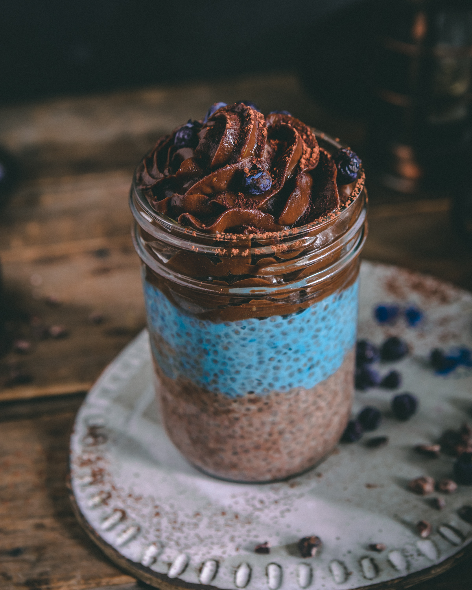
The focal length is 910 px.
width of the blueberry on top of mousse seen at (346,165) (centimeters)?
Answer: My estimate is 0.8 centimeters.
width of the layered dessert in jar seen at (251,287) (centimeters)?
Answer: My estimate is 7.3 centimeters.
